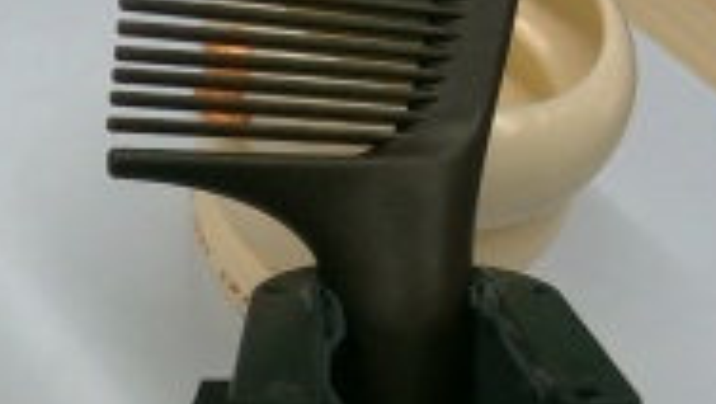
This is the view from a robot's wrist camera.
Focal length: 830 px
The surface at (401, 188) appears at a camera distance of 8 centimetres.
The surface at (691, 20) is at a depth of 42 centimetres.
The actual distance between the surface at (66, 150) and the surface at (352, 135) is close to 20 centimetres.
